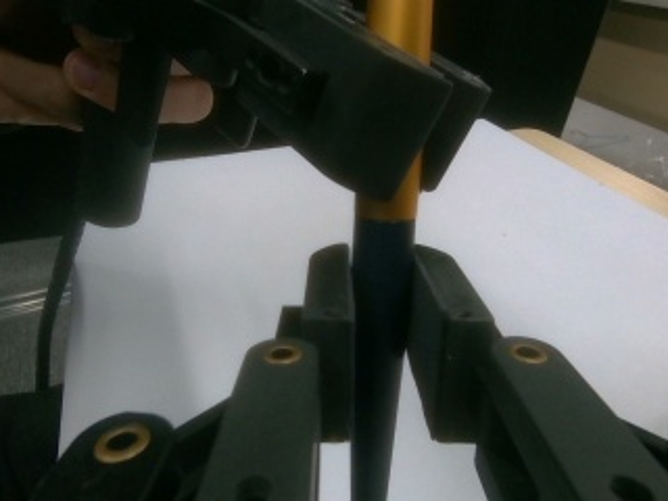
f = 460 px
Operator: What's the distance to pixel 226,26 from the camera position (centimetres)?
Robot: 9.0 cm
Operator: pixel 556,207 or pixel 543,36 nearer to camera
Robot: Pixel 556,207
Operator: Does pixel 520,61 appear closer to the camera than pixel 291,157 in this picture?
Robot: Nope
